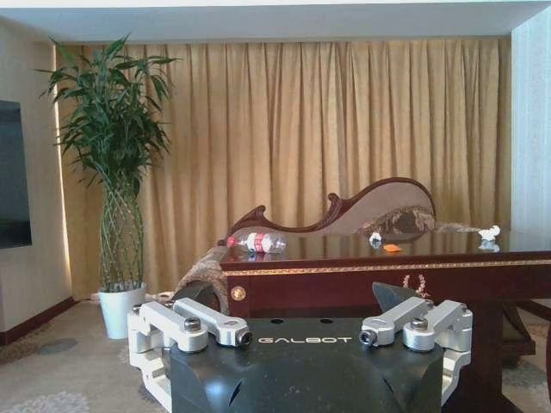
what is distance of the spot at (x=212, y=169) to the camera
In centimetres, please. 312 cm, roughly.
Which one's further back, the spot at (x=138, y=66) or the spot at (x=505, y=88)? I think the spot at (x=505, y=88).
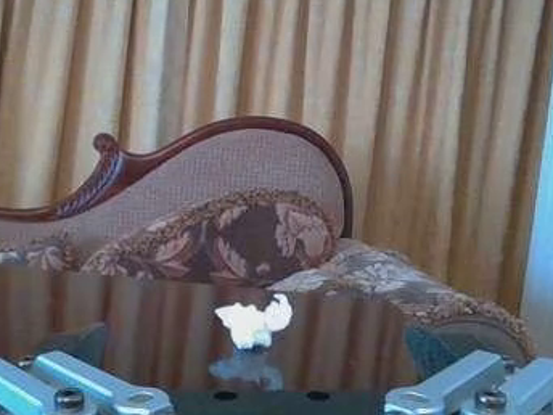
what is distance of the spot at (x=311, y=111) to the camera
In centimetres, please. 259 cm, roughly.
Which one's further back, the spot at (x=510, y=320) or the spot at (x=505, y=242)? I think the spot at (x=505, y=242).
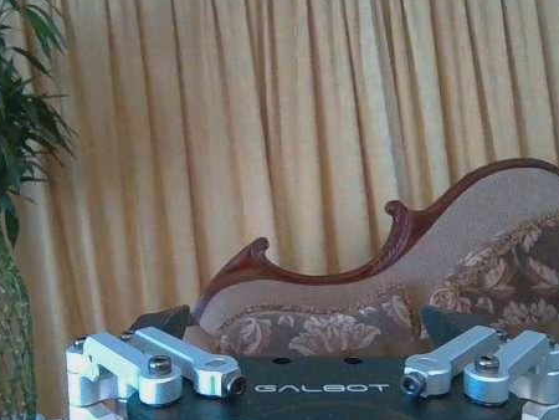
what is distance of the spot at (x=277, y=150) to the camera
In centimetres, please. 248 cm, roughly.
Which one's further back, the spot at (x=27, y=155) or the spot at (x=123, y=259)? I think the spot at (x=123, y=259).
